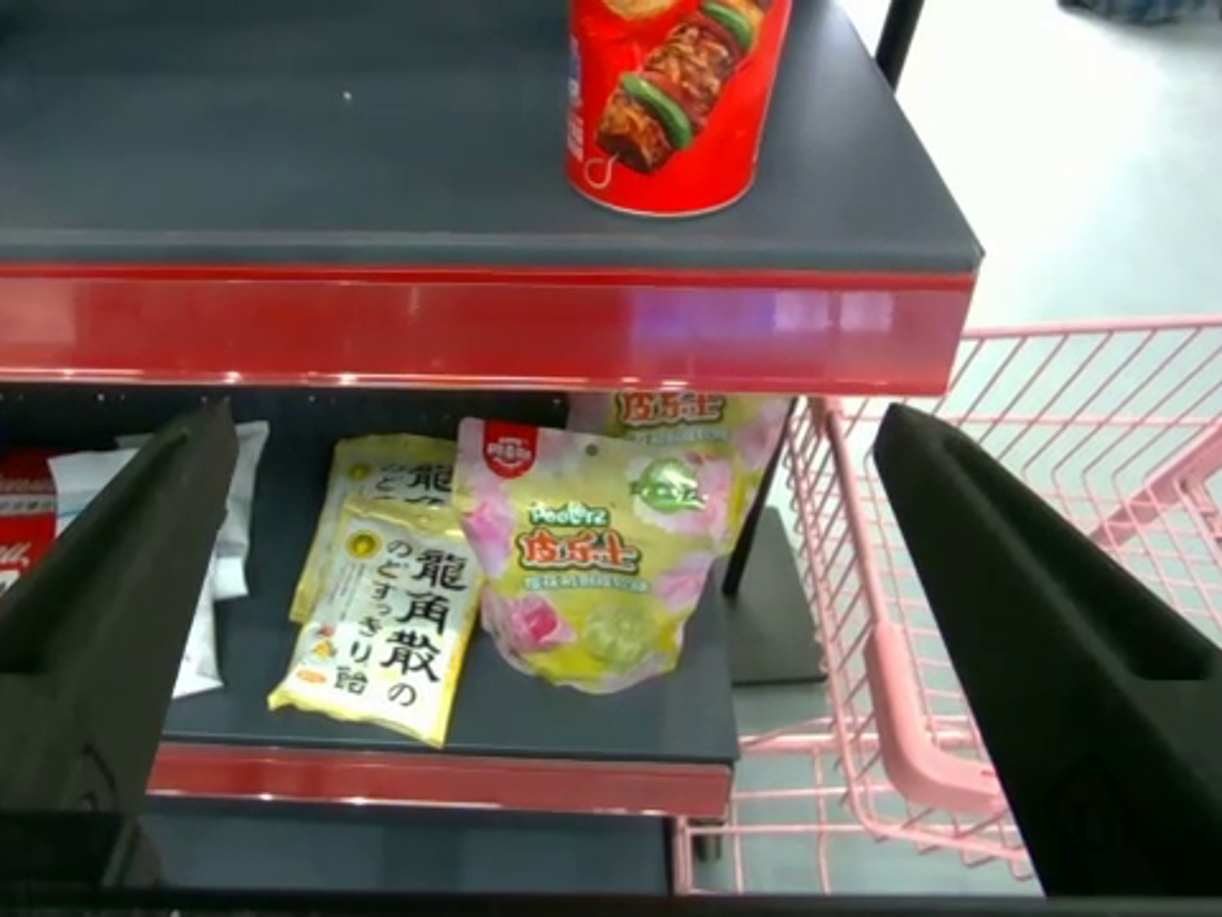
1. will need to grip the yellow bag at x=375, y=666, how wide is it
12.4 cm.
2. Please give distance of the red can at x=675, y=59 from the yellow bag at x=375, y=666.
48.7 cm.
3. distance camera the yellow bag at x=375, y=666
61.8 cm.
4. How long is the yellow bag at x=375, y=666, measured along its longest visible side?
18.0 cm.
